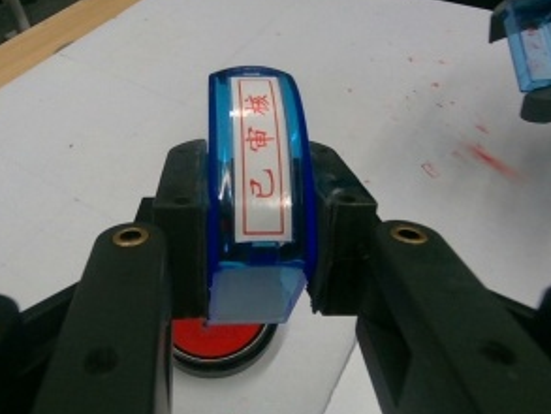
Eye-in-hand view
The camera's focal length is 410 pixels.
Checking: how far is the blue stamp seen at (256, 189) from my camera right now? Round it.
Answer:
9 centimeters from the camera.
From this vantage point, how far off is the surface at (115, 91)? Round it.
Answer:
Close to 33 centimeters.
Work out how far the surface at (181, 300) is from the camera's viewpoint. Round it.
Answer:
Maybe 8 centimeters.
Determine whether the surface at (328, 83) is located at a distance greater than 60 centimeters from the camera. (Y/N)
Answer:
N
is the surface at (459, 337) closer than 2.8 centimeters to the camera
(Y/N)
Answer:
N
